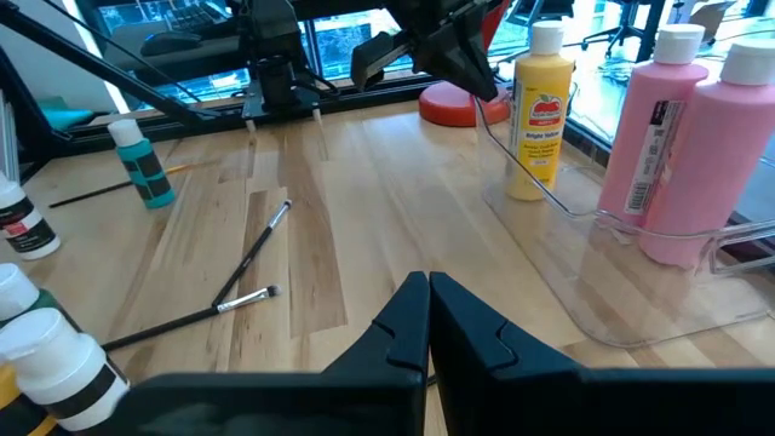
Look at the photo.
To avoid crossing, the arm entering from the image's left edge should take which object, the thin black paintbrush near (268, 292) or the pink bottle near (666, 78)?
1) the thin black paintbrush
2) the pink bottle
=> 1)
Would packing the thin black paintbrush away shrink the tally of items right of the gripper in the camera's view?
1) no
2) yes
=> 1)
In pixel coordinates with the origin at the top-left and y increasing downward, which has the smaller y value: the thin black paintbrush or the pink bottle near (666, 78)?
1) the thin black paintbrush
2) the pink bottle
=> 2)
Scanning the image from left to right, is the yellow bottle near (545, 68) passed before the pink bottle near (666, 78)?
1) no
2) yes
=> 2)
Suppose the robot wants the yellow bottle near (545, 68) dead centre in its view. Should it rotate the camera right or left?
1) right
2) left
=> 1)
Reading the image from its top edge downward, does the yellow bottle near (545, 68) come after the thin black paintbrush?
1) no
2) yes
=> 1)
